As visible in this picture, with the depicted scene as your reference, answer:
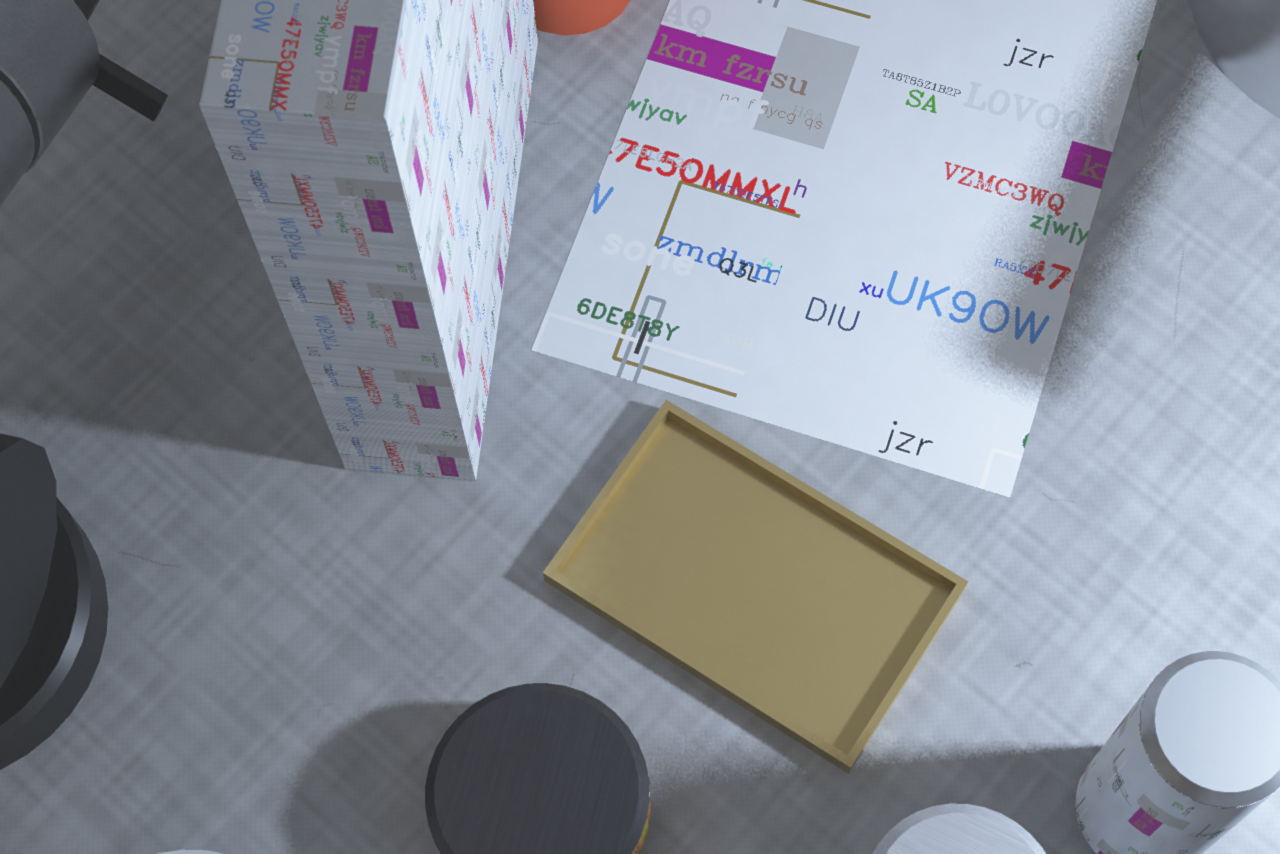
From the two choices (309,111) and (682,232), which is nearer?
(309,111)

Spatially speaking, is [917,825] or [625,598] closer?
[917,825]

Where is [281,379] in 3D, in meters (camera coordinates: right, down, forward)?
(-0.152, -0.020, 0.904)

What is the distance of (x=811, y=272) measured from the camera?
91.9cm

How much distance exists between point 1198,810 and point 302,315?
1.143ft

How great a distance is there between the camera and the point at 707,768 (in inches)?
32.97

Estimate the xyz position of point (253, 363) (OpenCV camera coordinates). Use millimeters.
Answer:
(-164, -27, 907)

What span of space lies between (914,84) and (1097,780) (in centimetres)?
33.4

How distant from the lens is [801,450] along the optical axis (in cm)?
88.8

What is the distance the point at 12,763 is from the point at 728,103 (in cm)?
41.4

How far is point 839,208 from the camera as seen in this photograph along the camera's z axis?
930 millimetres

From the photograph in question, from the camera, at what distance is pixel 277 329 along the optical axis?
913mm

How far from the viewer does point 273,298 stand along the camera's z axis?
0.92 m

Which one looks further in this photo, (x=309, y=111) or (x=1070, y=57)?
(x=1070, y=57)

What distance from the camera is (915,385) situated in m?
0.90

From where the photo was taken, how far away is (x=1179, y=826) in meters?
0.73

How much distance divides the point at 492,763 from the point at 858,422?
0.703 feet
